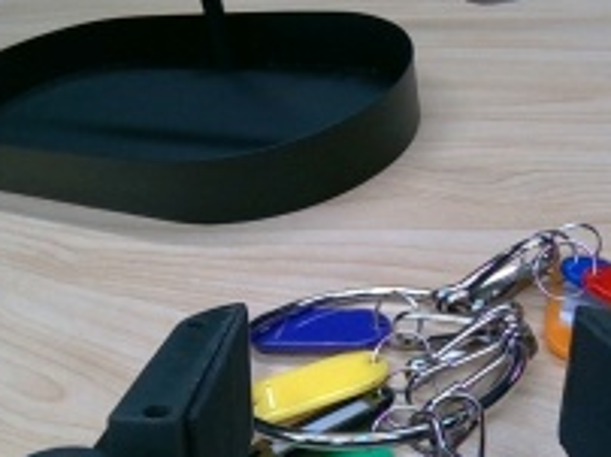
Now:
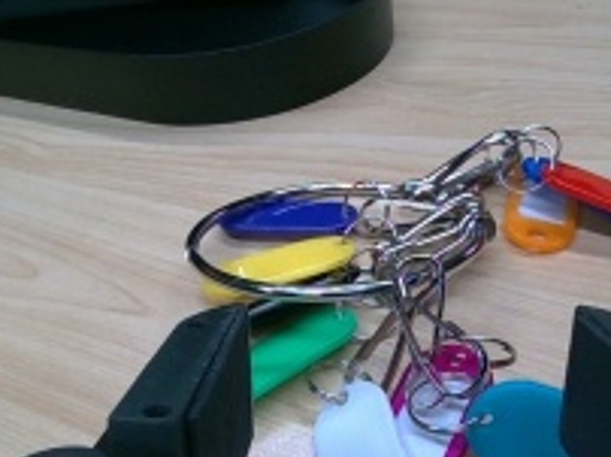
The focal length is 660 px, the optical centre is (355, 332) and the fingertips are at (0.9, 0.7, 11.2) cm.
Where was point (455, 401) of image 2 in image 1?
out of view
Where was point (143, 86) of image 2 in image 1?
[169, 186]
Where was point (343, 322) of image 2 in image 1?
out of view
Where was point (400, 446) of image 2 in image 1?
out of view
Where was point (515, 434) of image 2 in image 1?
out of view
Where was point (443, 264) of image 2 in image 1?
[481, 402]
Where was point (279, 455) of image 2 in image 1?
out of view
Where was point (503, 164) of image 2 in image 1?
[541, 268]
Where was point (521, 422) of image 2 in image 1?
out of view
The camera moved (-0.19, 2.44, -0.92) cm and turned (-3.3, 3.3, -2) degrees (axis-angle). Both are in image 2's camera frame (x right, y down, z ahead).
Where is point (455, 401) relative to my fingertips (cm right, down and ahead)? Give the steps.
Same point in image 1: out of view, so can't triangulate
Depth ~ 14.0 cm
Right of the camera = (x - centre x) * depth / focal length = (455 - 355) * 14.0 / 660 = 2.1 cm
Down from the camera = (y - centre y) * depth / focal length = (401 - 332) * 14.0 / 660 = 1.5 cm
From the fingertips = (right, down, depth) - fingertips = (2.1, 1.5, 14.0) - (0.9, 0.7, 11.2) = (1.2, 0.8, 2.8) cm
If I closed now, would that point be between the fingertips? no
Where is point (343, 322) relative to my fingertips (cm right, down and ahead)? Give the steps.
Same point in image 1: out of view, so can't triangulate
Depth ~ 17.4 cm
Right of the camera = (x - centre x) * depth / focal length = (343 - 355) * 17.4 / 660 = -0.3 cm
Down from the camera = (y - centre y) * depth / focal length = (322 - 332) * 17.4 / 660 = -0.3 cm
From the fingertips = (right, down, depth) - fingertips = (-0.3, -0.3, 17.4) - (0.9, 0.7, 11.2) = (-1.2, -1.0, 6.2) cm
If I closed now, would that point be between the fingertips? no
